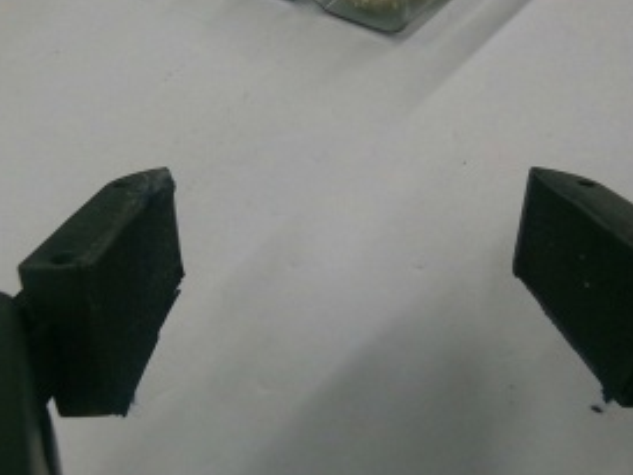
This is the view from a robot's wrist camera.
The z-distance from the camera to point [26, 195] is 203 mm.
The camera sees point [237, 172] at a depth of 174 mm.
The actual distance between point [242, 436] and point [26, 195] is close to 144 mm.
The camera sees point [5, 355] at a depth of 63 mm.
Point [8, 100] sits 254 mm from the camera.
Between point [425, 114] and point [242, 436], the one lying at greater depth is point [425, 114].
